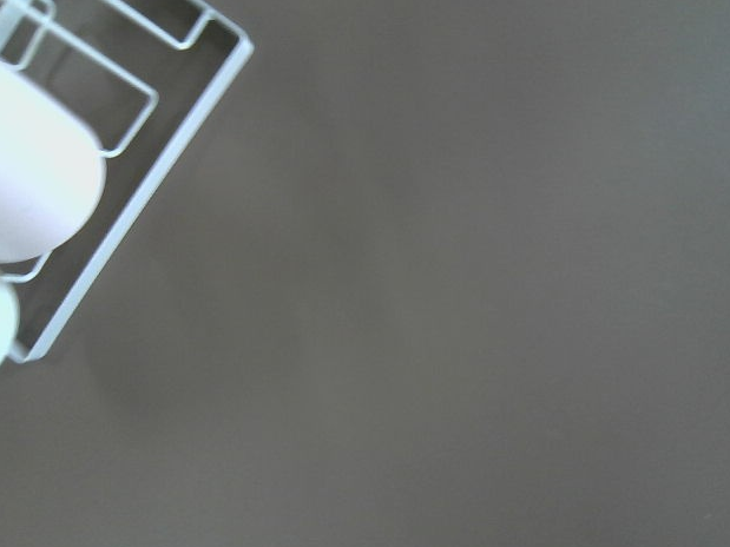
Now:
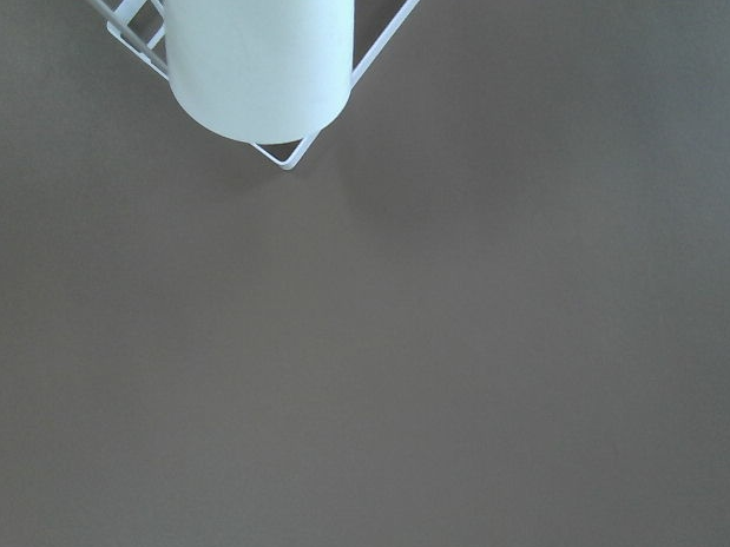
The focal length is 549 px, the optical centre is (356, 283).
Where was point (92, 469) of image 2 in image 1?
out of view
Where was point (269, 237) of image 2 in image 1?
out of view
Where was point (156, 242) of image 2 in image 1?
out of view
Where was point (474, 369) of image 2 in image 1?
out of view
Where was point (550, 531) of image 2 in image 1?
out of view
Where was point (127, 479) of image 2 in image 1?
out of view
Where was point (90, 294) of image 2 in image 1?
out of view
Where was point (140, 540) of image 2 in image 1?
out of view
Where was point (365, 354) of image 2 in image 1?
out of view
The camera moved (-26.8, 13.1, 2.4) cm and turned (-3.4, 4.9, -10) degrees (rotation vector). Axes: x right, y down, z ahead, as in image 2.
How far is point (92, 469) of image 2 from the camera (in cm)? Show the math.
In image 1: out of view, so can't triangulate
Estimated depth ≈ 32.2 cm
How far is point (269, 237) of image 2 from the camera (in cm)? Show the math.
In image 1: out of view, so can't triangulate
Estimated depth ≈ 31.5 cm
